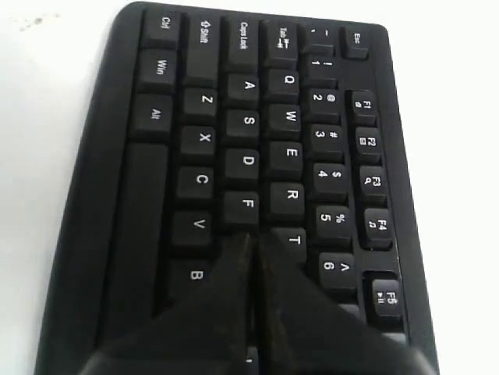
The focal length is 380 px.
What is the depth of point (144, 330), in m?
0.063
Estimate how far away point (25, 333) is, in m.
0.147
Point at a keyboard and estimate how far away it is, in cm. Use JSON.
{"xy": [235, 121], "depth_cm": 16.9}
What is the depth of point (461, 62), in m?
0.229
